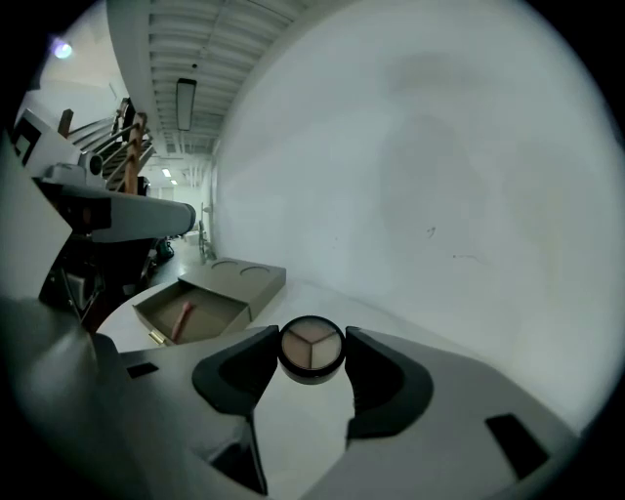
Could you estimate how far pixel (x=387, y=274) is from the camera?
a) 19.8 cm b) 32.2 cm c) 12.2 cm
b) 32.2 cm
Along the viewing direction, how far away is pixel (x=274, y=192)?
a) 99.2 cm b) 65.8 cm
b) 65.8 cm
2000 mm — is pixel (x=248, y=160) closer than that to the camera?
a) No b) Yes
b) Yes
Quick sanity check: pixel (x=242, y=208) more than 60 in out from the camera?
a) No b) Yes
a) No
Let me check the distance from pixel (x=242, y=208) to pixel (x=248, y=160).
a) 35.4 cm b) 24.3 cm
a) 35.4 cm
